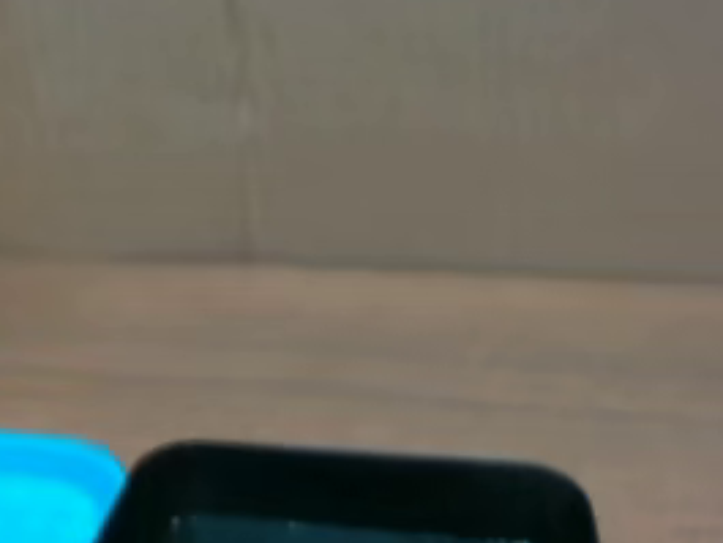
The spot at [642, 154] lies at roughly 589 mm from the camera.
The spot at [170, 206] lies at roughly 647 mm from the camera.
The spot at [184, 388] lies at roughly 500 mm from the camera.
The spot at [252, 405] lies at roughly 486 mm from the camera.
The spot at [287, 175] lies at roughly 626 mm from the camera.
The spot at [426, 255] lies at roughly 641 mm from the camera.
